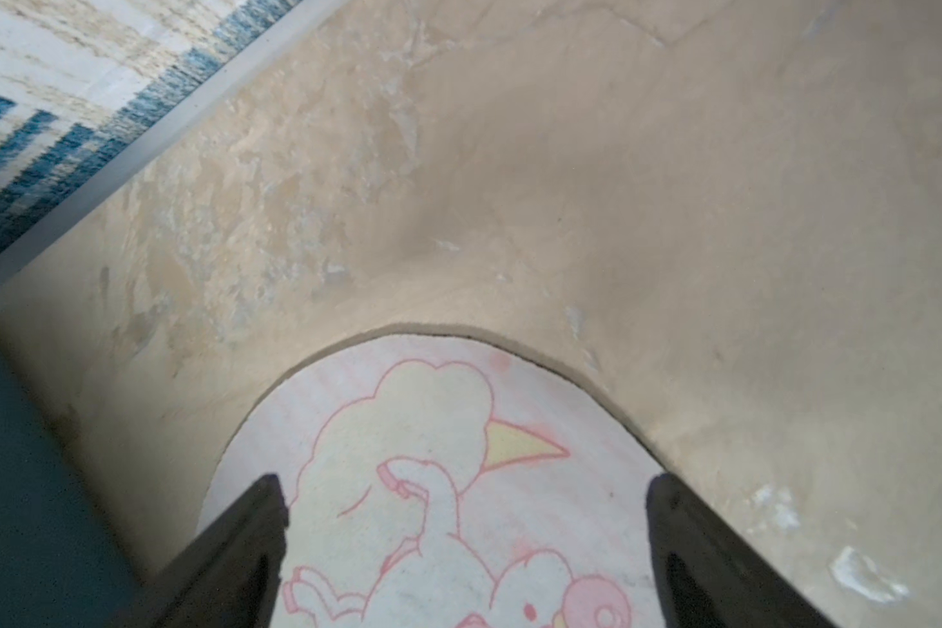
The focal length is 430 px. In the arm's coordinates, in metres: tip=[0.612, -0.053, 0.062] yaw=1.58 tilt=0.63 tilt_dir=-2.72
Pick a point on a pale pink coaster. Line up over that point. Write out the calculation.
Pale pink coaster: at (463, 478)
Going straight down, the gripper lands at: (507, 448)
Offset right in the image ~ -0.014 m
Offset up in the image ~ -0.010 m
Image right, in the arm's axes = (cos(yaw), sin(yaw)) = (cos(1.58), sin(1.58)) = (-0.009, 1.000)
Image up, in the arm's axes = (-sin(yaw), cos(yaw)) = (-1.000, -0.009)
Move = offset right * image right + offset up * image up = -0.014 * (-0.009, 1.000) + (-0.010) * (-1.000, -0.009) = (0.010, -0.014) m
New position = tip + move = (0.612, -0.053) + (0.010, -0.014) = (0.622, -0.067) m
Distance to move = sqrt(0.010**2 + (-0.014)**2) = 0.017 m
Already lined up (within 0.02 m)? 0.017 < 0.02, so yes
